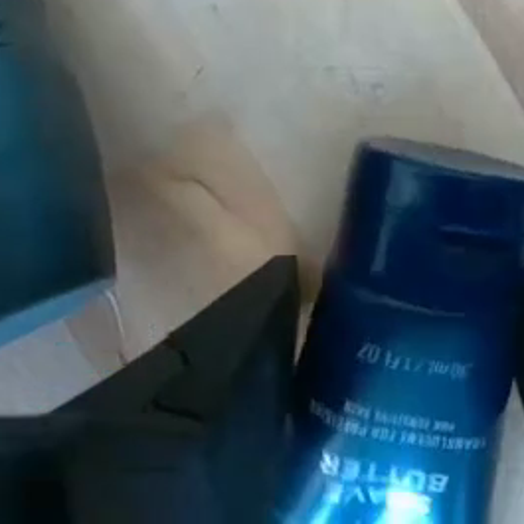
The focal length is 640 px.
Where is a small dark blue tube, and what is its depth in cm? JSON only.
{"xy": [428, 305], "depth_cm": 8.4}
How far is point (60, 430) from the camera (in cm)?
3.5
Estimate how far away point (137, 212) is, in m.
0.114
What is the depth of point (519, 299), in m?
0.094
